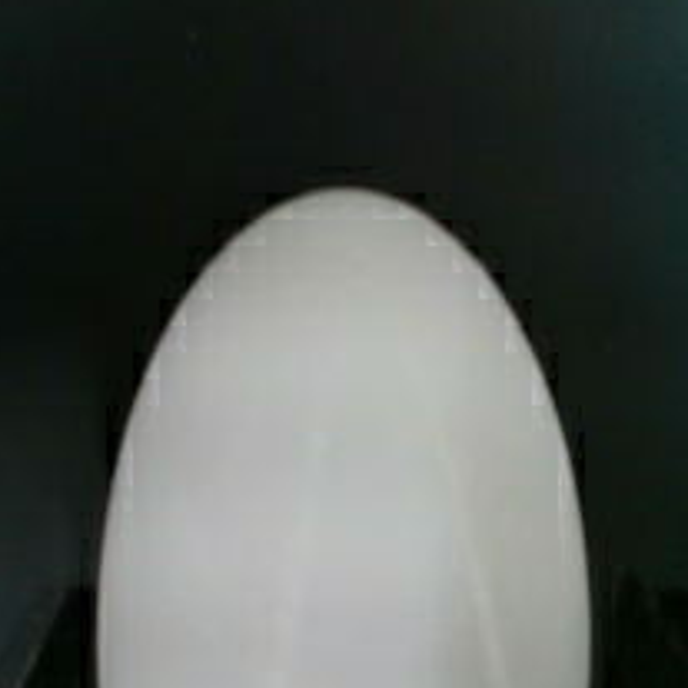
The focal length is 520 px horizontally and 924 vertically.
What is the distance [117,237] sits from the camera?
0.275 feet

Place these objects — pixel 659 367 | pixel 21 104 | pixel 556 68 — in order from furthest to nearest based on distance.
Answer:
pixel 659 367, pixel 556 68, pixel 21 104

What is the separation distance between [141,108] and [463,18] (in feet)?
0.173

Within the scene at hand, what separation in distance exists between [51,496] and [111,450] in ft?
0.037

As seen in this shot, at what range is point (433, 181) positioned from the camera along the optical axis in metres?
0.096

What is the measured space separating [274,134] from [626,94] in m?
0.068

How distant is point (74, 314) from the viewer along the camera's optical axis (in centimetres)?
8.5

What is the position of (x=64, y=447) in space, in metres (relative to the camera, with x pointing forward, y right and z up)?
(0.091, -0.048, -0.010)

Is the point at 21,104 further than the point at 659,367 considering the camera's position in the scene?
No

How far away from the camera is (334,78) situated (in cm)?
8.6

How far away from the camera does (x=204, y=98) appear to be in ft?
0.267

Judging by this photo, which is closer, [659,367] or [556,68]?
[556,68]

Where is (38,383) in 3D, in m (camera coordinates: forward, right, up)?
(0.087, -0.050, -0.004)

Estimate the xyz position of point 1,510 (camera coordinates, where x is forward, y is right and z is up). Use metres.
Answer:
(0.091, -0.059, -0.016)

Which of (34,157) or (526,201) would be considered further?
(526,201)

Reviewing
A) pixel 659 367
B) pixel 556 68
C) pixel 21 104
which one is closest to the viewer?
pixel 21 104

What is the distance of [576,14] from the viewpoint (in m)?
0.094

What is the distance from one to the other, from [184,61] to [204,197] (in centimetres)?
1.2

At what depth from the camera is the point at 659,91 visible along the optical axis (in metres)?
0.103

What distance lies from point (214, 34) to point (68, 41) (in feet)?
0.066

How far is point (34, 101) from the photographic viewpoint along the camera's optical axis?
76 millimetres

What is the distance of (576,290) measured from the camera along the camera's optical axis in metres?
0.112

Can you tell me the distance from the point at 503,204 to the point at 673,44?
3.7cm
